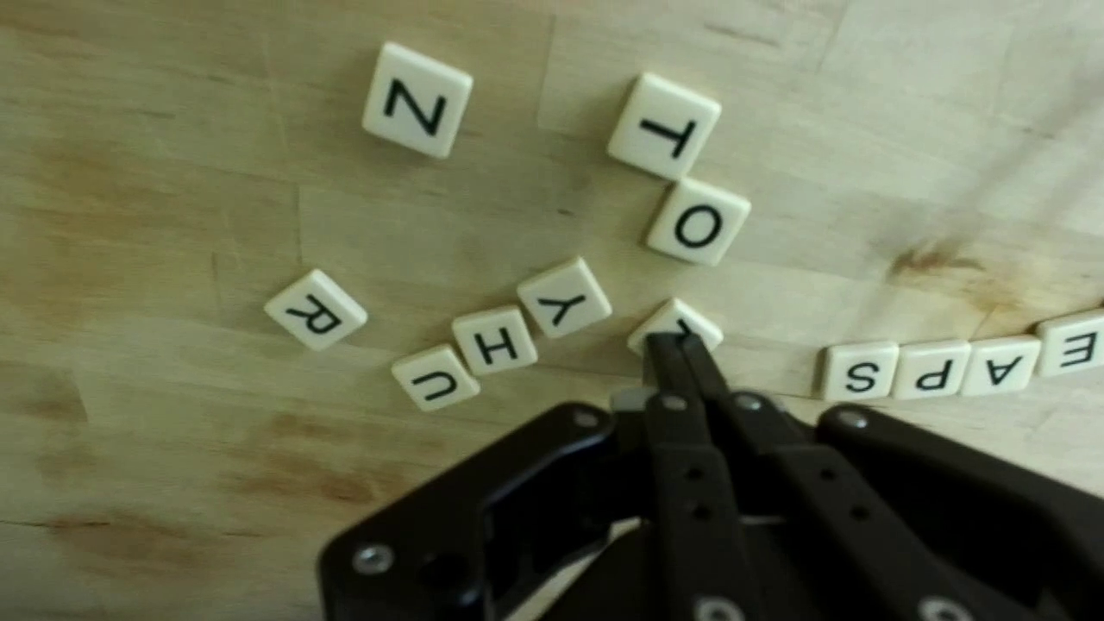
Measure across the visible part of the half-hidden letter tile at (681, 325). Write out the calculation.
Actual span ≈ 2.0 cm
Edge pixels: (636, 328), (713, 323)
Apparent span = √((713 − 636)² + (328 − 323)²) = 77 px
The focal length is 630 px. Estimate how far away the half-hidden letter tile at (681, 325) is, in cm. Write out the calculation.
Depth = focal length × actual span / apparent span = 630 × 2.0 / 77 = 16.4 cm
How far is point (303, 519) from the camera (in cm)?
22.0
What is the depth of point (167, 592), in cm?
24.6
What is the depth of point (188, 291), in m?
0.162
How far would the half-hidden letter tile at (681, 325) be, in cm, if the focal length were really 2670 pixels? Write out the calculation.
Depth = focal length × actual span / apparent span = 2670 × 2.0 / 77 = 69.4 cm
